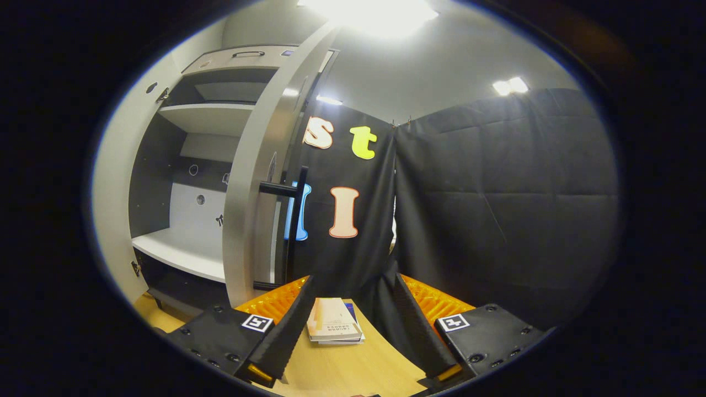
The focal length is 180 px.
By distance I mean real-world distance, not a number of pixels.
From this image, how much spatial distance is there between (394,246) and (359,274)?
10.51 inches

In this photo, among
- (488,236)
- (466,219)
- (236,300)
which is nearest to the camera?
(236,300)

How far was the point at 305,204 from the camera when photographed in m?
0.77

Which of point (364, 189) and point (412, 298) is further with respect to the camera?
point (364, 189)

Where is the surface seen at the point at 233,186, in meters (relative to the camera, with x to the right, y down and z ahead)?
(-0.080, -0.012, 0.097)

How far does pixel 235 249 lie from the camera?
96 mm

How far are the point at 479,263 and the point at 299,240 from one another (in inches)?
29.90

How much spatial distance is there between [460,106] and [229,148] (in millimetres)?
1101

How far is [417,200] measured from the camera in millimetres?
848

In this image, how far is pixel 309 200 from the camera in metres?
0.79

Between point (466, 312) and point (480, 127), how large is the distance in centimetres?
86.6

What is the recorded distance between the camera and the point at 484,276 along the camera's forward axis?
46.1cm

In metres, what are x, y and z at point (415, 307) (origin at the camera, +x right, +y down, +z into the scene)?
(0.037, 0.073, 0.084)

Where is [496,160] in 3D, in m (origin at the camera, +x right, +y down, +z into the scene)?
(0.568, -0.189, 0.506)

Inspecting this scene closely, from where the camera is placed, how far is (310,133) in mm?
822

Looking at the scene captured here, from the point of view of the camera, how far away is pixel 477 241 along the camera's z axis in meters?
0.53

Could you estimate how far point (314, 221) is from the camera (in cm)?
78.7

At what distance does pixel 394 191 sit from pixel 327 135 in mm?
522

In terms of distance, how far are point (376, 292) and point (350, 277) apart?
23.0cm

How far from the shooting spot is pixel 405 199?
925 millimetres

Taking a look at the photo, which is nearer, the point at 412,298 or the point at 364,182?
the point at 412,298

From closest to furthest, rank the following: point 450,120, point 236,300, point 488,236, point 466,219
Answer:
point 236,300 → point 488,236 → point 466,219 → point 450,120

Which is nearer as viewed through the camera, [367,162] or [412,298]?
[412,298]
